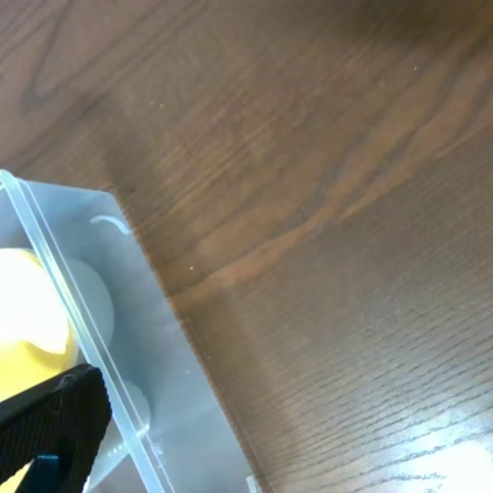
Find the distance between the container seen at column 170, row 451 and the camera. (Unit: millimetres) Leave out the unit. 364
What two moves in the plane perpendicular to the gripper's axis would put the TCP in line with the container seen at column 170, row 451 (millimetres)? left by 119; down by 234
